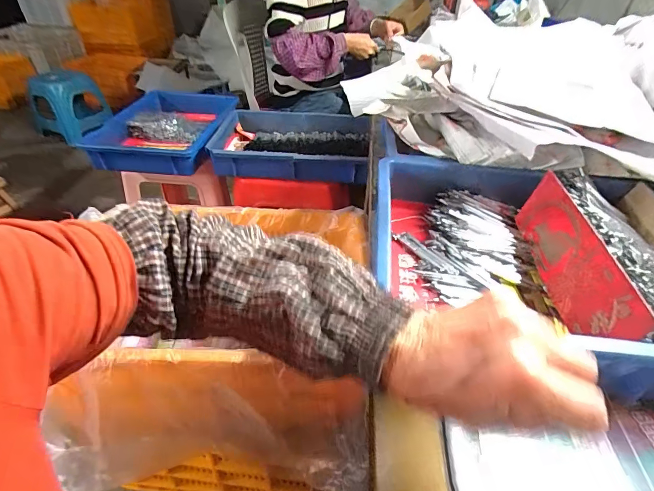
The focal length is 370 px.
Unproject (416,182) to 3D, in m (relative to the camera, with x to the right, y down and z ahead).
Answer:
(0.122, -0.085, 0.501)

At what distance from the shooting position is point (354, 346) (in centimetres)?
22.2

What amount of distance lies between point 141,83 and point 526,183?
8.384ft

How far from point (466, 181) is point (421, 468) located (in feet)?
1.175

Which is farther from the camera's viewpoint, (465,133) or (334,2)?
(334,2)

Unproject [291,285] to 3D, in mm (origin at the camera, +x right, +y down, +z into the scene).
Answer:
(-24, 27, 246)

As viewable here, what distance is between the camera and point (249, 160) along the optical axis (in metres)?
0.873

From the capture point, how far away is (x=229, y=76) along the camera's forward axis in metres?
2.365

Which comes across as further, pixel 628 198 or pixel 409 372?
pixel 628 198

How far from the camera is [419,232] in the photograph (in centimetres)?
49.7

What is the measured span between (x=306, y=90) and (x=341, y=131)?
0.974ft

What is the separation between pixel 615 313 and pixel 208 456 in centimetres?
66.8

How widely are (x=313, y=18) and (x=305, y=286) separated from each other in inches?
41.90

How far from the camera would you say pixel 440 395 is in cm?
19.4

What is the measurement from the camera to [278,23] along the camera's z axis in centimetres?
106.5

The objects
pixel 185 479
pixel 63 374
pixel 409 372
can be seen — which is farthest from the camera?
pixel 185 479

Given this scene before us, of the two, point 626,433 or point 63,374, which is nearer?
point 63,374

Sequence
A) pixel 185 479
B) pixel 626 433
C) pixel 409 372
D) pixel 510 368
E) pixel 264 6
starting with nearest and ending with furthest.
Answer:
pixel 510 368 < pixel 409 372 < pixel 626 433 < pixel 185 479 < pixel 264 6

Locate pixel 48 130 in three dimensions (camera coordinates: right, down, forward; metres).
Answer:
(-1.634, -0.674, 2.154)

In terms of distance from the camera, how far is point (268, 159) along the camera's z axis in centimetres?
85.6

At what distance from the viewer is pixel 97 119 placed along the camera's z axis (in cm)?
205.2

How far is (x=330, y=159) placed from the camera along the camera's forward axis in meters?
0.877

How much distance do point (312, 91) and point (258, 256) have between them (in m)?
1.099
